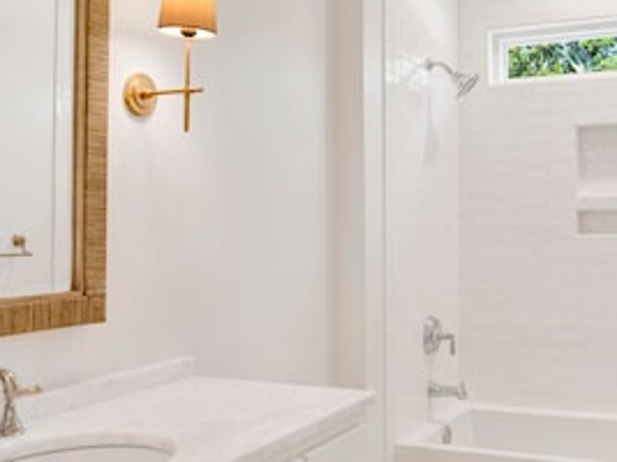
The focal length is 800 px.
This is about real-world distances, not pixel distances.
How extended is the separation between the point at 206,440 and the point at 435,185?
7.33 ft

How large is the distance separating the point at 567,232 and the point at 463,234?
50 centimetres

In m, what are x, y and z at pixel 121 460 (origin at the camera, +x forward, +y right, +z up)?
(1.56, -0.35, -0.43)

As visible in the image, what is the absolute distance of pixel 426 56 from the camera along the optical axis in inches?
134

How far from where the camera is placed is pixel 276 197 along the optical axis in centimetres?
250

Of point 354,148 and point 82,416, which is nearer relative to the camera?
point 82,416

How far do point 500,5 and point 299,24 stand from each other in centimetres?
148

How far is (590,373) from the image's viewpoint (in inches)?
137

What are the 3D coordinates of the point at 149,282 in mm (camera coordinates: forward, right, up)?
(1998, -379, -125)

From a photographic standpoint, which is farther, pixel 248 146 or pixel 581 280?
pixel 581 280

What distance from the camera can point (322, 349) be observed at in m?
2.75

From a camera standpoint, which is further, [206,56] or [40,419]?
[206,56]

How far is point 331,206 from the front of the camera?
111 inches

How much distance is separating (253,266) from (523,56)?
2.05m

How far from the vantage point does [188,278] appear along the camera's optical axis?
213 cm

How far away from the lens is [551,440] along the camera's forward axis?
348 cm

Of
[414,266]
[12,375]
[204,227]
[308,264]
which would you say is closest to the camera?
[12,375]

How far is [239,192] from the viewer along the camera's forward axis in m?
2.32

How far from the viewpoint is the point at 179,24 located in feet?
6.10

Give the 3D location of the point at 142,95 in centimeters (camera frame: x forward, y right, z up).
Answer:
(194, -39, 32)

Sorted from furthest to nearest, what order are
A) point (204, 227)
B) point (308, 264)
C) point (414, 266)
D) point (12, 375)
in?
point (414, 266) > point (308, 264) > point (204, 227) > point (12, 375)

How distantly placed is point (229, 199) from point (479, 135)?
185 cm

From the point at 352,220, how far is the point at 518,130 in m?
1.28
